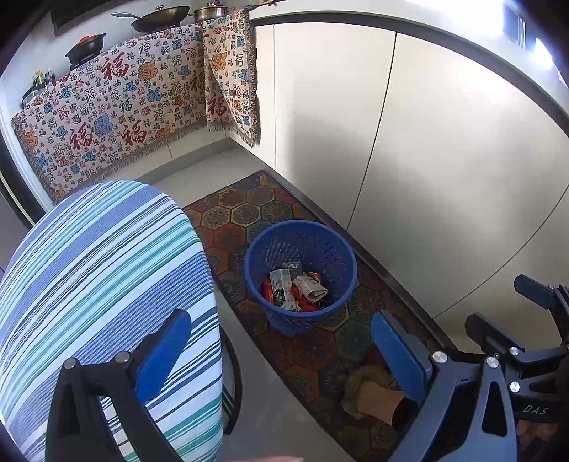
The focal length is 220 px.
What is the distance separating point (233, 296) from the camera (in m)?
0.693

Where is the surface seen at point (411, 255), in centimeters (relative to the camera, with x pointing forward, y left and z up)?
(52.8, -36.4, -2.7)

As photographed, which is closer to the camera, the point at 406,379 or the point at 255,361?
the point at 406,379

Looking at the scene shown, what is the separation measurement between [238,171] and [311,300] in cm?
78.5

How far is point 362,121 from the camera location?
0.441 metres

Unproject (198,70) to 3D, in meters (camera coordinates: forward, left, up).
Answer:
(0.712, 0.377, 0.808)

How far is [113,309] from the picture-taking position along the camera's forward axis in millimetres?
195

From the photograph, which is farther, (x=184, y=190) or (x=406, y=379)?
(x=184, y=190)

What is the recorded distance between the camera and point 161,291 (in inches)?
8.44

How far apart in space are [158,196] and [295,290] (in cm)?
45.0

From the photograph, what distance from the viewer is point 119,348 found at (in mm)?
169

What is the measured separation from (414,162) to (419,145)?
4.4 cm

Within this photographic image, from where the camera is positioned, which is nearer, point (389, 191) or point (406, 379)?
point (406, 379)

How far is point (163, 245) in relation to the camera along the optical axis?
25.1 cm

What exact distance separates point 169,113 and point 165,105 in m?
0.050

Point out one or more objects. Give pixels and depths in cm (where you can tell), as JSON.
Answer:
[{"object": "blue-striped cloth", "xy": [89, 284]}, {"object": "patterned cloth", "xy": [124, 106], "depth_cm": 61.7}, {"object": "crumpled paper wad", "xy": [313, 289], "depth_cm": 59.0}, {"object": "small carton", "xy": [280, 286], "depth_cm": 63.3}, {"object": "blue mesh trash basket", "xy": [341, 248]}]

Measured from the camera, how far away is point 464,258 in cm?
37.8

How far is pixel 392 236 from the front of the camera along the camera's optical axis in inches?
22.17
